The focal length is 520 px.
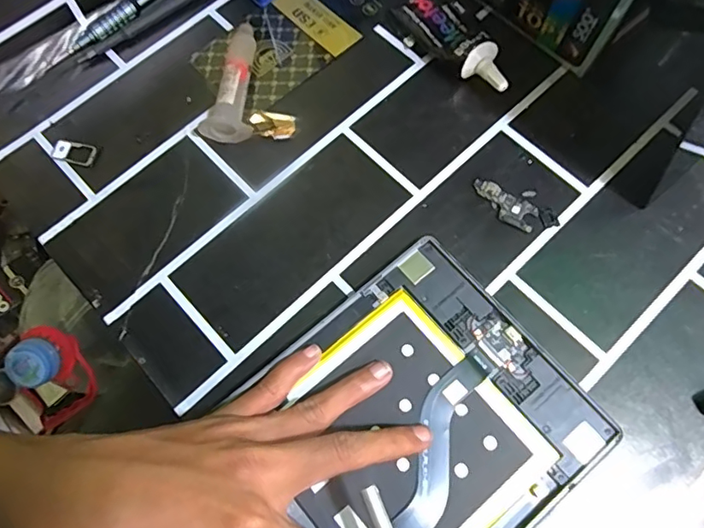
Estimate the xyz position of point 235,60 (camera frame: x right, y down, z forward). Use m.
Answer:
(-0.078, -0.135, 0.344)

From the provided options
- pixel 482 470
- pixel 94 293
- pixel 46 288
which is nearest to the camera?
pixel 482 470

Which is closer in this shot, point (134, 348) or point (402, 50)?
point (134, 348)

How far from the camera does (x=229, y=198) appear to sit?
0.325 metres

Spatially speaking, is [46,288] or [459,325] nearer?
[459,325]

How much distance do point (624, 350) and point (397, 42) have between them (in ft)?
0.810

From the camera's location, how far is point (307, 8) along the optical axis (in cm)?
38.3

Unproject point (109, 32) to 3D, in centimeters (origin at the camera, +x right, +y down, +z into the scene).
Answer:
(-17.1, -16.4, 36.1)

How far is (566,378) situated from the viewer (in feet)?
0.955

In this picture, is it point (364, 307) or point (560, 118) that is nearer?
point (364, 307)

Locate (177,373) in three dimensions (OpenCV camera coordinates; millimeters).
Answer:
(-99, 62, 290)

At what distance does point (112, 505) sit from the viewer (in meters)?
0.209

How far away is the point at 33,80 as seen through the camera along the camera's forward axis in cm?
34.8

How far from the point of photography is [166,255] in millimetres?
311

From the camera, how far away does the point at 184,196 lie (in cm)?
32.6

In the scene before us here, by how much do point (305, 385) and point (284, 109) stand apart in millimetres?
183

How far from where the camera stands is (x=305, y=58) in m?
0.366

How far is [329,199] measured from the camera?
0.328m

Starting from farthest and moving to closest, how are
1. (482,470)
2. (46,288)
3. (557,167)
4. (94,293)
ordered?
(46,288), (557,167), (94,293), (482,470)

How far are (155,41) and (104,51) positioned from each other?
0.036 m

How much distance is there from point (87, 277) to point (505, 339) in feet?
0.811

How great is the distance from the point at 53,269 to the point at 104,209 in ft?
1.715

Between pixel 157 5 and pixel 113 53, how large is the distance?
4.8cm
